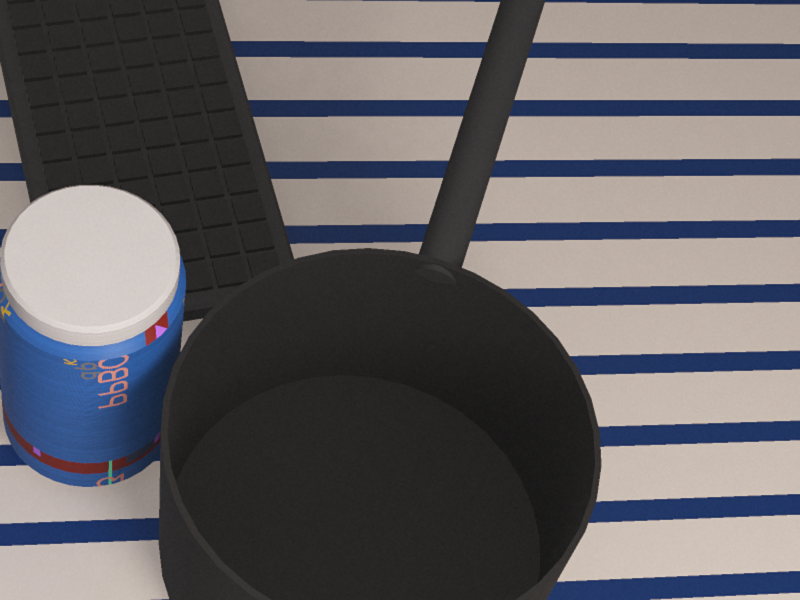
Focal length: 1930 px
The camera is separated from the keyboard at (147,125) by 1.07 meters.
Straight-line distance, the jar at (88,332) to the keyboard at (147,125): 0.25 meters.
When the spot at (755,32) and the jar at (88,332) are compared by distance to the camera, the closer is the jar at (88,332).
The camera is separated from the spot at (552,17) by 1.17 meters.
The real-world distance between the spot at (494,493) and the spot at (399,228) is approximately 0.17 meters.
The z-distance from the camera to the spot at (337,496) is 0.97 meters.
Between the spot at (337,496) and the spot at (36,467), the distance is 0.15 meters.
